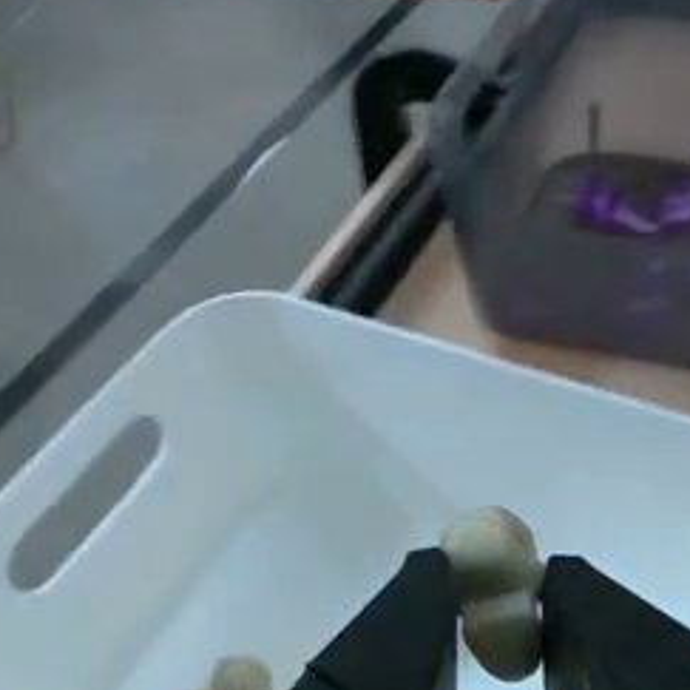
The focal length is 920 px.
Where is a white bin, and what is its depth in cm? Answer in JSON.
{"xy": [214, 495], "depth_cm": 27.5}
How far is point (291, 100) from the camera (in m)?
2.21
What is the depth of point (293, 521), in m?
0.29
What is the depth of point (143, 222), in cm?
196.2
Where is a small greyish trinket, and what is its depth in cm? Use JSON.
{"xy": [492, 575], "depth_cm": 10.2}
